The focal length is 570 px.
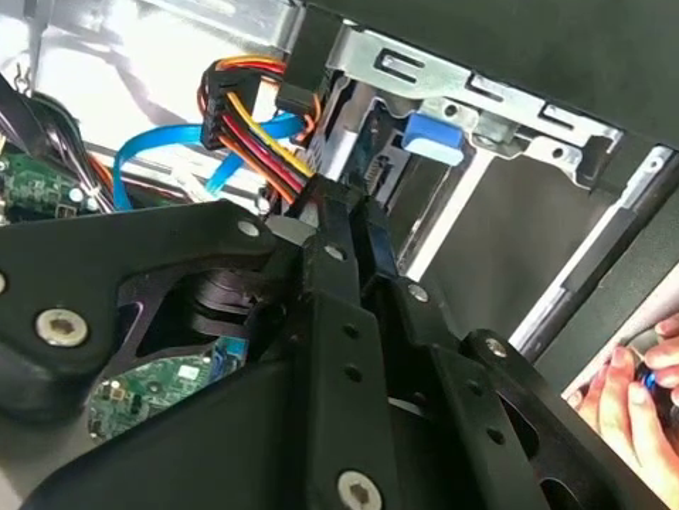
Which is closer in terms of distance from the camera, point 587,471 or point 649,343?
point 587,471

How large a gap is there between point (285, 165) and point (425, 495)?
0.10 m

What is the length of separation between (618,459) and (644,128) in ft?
0.29

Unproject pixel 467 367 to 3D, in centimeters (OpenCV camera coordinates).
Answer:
(2.2, 2.0, 10.0)

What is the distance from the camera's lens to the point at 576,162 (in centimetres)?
16.9

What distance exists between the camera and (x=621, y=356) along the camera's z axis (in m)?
0.44

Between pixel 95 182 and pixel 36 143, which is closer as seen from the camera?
pixel 36 143

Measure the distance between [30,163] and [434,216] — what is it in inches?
9.34

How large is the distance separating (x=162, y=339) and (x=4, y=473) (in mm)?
42

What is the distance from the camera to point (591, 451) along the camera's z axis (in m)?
0.10

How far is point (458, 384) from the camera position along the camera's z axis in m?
0.09

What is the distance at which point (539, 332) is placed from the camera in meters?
0.19

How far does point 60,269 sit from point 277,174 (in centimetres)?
8.5

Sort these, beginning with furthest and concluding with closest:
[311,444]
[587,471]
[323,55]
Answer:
[323,55]
[587,471]
[311,444]

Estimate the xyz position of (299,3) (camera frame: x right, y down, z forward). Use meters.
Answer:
(-0.009, -0.057, 0.126)

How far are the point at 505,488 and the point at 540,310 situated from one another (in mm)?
123

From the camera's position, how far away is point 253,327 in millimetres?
110

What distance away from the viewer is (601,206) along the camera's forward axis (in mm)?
175

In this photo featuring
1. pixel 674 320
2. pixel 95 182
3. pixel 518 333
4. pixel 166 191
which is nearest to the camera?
pixel 518 333

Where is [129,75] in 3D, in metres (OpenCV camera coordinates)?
(-0.113, -0.097, 0.295)

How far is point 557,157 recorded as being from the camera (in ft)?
0.55

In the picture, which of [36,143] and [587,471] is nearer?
[587,471]

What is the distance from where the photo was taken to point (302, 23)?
0.426ft
